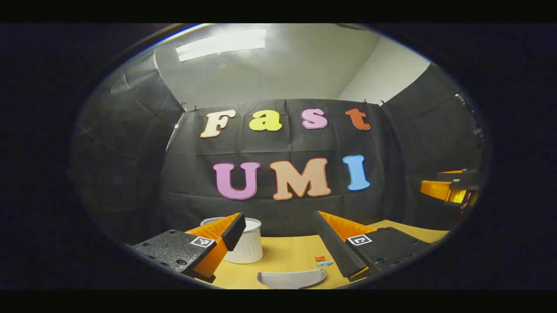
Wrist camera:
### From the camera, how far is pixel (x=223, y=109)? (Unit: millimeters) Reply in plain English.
923 millimetres or so.

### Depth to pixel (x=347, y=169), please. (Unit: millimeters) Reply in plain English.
Around 815 millimetres.

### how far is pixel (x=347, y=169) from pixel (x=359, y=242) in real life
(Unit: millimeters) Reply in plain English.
Around 852 millimetres, point to point.

